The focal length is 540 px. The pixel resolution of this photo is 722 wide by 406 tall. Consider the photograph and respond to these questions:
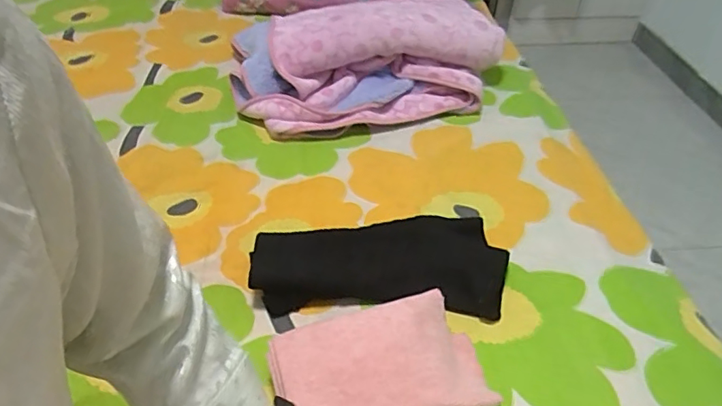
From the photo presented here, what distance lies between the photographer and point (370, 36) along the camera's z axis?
1.06 metres

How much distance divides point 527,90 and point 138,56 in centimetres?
90.4

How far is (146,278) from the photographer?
1.094 ft

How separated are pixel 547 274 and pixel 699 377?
8.52 inches

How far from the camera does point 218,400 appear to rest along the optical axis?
15.88 inches

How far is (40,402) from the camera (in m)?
0.23

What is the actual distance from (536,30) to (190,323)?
2391 mm

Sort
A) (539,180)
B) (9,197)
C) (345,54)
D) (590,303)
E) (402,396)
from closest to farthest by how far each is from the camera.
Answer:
1. (9,197)
2. (402,396)
3. (590,303)
4. (539,180)
5. (345,54)

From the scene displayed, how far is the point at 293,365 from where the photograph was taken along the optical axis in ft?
2.00

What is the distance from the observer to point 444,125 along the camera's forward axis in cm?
108.1

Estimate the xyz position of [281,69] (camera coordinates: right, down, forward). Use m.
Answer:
(-0.155, -0.259, 1.045)

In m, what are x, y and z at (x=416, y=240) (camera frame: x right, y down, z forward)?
(0.081, 0.056, 0.803)

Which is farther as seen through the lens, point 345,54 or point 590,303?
point 345,54

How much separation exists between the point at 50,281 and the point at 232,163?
77.0 centimetres

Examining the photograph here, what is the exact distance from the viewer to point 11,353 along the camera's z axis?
209 mm

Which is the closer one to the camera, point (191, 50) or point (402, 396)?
point (402, 396)

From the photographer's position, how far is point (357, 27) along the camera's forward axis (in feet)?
3.43

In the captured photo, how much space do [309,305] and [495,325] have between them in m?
0.25

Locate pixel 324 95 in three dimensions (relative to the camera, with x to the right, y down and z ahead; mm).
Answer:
(-72, -208, 1048)

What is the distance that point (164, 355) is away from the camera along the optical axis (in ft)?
1.27

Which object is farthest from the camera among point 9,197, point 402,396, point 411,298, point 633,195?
point 633,195

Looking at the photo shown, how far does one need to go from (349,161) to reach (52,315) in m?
0.78

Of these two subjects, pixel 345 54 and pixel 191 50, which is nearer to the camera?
pixel 345 54
